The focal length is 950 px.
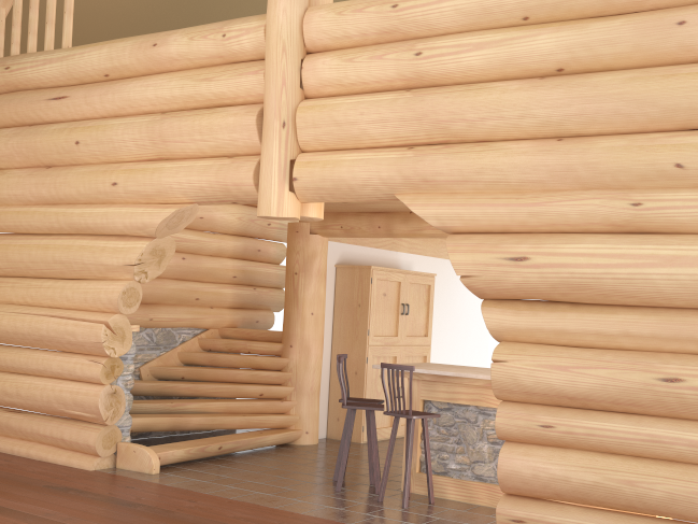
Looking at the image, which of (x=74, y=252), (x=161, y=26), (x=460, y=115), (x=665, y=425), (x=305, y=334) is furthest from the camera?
(x=161, y=26)

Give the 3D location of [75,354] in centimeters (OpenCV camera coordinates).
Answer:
(-292, 99, 1008)

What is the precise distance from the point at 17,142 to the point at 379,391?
18.9ft

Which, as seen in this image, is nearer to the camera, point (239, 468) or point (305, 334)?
point (239, 468)

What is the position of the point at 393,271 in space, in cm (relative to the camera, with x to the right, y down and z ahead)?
(62, 14, 1338)

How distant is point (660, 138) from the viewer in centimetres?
680

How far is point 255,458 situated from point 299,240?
3014 millimetres

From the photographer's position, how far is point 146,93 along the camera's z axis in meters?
9.67

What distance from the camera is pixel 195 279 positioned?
41.7 feet

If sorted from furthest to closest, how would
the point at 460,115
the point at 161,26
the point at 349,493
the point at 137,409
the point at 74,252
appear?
the point at 161,26, the point at 137,409, the point at 74,252, the point at 349,493, the point at 460,115

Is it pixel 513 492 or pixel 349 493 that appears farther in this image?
pixel 349 493

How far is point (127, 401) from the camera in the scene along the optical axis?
1007 cm

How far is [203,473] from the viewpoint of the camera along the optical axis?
984 centimetres

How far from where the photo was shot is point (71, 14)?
1067cm

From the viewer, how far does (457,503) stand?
9.12 m

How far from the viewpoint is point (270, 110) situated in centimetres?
858

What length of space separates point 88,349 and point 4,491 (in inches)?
73.9

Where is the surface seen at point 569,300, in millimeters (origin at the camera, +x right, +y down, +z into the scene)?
(1639, 291, 7136)

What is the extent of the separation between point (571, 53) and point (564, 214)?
121cm

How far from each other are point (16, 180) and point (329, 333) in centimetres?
467

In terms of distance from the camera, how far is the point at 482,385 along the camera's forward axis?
9108 mm

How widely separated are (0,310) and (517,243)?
6244mm

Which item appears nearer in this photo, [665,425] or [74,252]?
[665,425]
